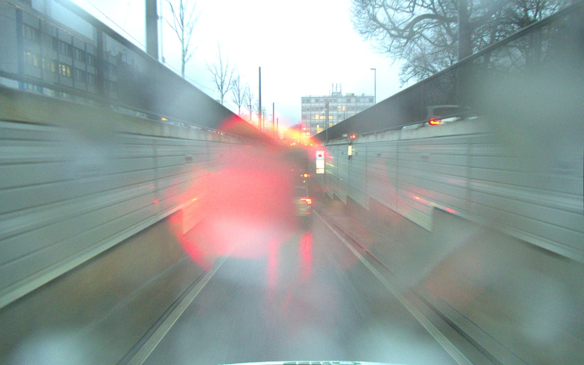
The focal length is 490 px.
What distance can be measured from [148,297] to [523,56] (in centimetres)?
584

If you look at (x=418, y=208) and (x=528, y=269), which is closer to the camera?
(x=528, y=269)

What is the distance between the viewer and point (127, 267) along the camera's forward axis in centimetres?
589

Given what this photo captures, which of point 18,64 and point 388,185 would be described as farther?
point 388,185

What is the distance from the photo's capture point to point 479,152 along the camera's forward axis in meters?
7.35

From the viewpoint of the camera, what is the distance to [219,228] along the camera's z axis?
548 inches

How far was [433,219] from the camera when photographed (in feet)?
32.1

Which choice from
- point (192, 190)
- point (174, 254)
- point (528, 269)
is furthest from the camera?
point (192, 190)

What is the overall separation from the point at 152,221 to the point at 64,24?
3.04 metres

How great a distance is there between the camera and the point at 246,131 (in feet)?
86.2

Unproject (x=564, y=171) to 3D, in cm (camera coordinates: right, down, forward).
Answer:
(278, -8, 509)

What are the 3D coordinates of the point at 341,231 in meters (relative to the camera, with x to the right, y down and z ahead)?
(3.39, 3.74, 36.99)

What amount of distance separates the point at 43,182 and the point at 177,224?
4812 mm

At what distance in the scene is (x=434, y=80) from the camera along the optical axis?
10.3 metres

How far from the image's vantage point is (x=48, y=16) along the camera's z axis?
4516 mm

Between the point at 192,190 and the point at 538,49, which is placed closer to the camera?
the point at 538,49

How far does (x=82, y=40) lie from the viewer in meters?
5.26

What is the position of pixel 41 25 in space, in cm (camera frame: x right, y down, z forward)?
(-227, -131, 437)

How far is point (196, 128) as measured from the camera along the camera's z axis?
36.2ft

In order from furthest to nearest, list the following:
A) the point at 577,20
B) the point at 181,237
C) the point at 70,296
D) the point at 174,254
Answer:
1. the point at 181,237
2. the point at 174,254
3. the point at 577,20
4. the point at 70,296

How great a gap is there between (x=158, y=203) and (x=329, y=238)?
30132 millimetres

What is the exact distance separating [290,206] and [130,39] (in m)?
11.5

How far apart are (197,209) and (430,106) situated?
5455 mm
